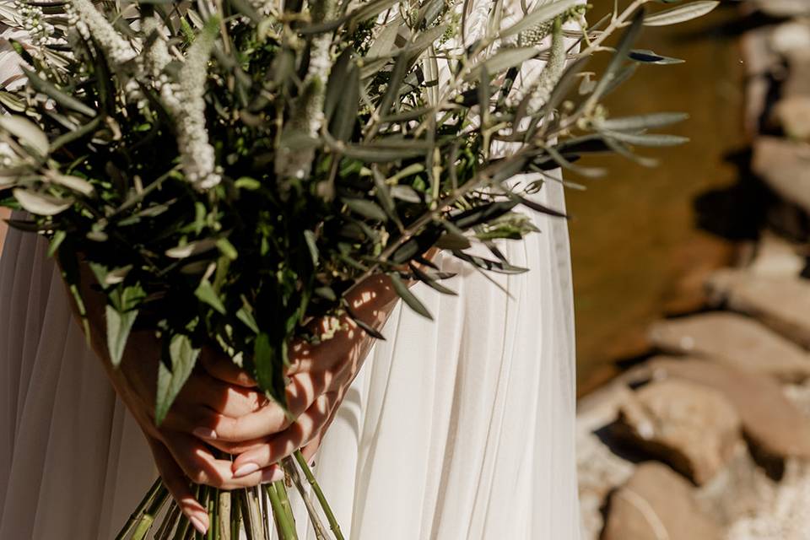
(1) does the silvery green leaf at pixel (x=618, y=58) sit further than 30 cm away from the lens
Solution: Yes.
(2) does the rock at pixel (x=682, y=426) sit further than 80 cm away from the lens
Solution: Yes.
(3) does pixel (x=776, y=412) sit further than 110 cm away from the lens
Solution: Yes.
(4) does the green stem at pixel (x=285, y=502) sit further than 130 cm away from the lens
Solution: No.
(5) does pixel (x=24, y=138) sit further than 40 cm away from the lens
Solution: Yes.
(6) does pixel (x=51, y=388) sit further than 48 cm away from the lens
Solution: Yes.
